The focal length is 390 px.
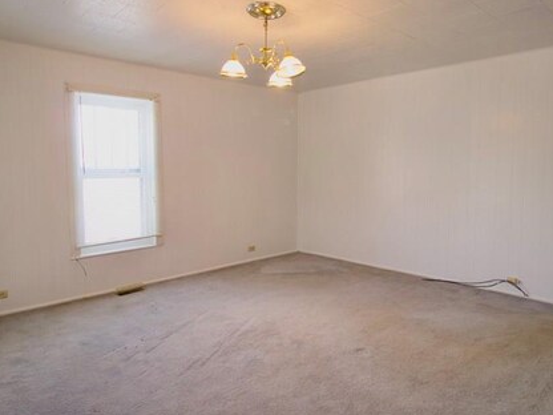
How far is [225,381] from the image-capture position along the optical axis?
8.59ft

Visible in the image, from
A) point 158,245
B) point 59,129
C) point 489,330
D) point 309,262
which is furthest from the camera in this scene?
point 309,262

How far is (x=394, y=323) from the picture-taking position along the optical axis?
3.47m

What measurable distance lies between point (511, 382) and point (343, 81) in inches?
162

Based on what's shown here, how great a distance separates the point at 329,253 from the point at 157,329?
3.17m

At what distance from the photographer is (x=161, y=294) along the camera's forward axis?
4357 millimetres

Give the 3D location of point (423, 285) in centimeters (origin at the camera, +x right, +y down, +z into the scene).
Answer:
(172, 90, 456)

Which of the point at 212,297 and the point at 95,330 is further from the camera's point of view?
the point at 212,297

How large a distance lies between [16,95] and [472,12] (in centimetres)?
405

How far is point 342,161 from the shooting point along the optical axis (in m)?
5.73

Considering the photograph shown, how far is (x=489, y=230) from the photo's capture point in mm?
4314

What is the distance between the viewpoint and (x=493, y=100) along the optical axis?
416 centimetres

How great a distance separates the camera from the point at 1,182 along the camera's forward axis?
12.5 feet

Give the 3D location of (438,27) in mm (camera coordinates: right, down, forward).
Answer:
(1359, -1514, 3191)

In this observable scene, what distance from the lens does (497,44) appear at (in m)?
3.64

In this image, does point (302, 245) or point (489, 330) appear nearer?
point (489, 330)

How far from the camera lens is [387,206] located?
523cm

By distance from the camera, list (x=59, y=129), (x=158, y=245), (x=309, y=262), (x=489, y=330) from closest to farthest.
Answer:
(x=489, y=330)
(x=59, y=129)
(x=158, y=245)
(x=309, y=262)

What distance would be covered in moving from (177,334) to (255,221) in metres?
2.69

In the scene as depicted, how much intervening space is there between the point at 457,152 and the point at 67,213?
4.35m

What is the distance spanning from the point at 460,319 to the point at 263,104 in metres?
3.87

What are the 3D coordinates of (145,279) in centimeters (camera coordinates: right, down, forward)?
(-153, 84, 475)

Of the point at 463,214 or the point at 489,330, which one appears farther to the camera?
the point at 463,214
